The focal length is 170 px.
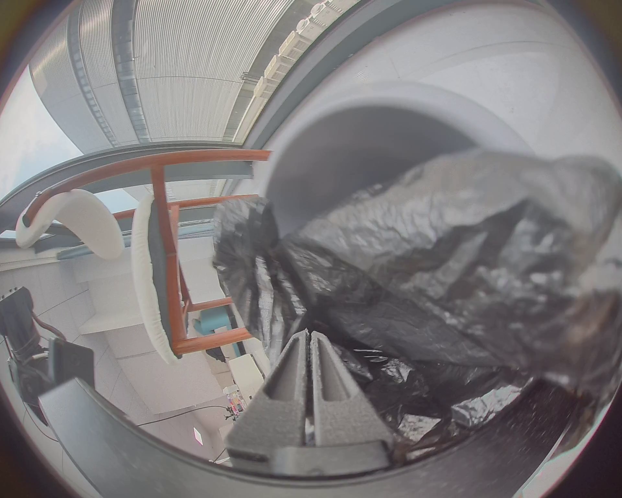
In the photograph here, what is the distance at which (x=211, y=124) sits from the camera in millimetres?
504

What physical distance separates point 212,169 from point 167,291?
1.942 ft

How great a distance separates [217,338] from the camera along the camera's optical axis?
0.286 meters

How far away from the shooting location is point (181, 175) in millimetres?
588

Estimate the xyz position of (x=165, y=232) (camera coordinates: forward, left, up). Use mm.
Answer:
(331, 355, 43)

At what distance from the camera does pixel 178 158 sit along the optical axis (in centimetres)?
26.3

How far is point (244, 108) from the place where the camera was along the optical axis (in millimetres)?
469

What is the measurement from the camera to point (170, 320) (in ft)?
0.866

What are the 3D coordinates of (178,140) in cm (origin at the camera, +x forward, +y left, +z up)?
(52.9, 57.8, 47.6)

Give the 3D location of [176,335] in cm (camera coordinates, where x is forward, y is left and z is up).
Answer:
(24.9, 25.8, -16.3)

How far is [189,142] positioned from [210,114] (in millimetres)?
214

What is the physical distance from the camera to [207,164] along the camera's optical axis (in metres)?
0.641

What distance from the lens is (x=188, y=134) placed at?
1.703ft

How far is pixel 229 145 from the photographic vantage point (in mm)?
676
